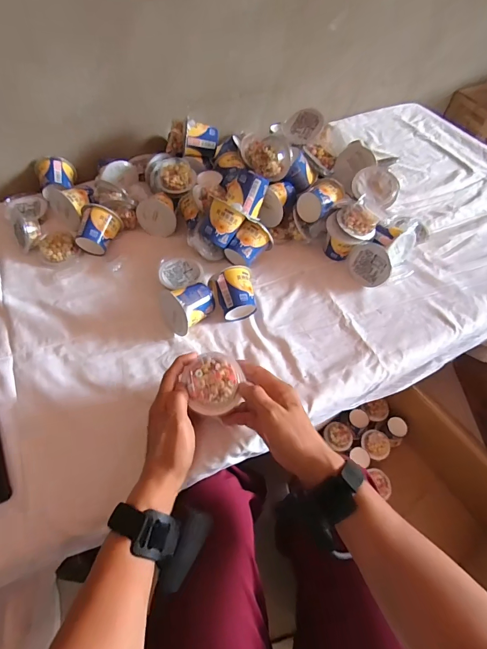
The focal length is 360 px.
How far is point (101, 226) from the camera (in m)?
0.550
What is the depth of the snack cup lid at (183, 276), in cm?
55.7
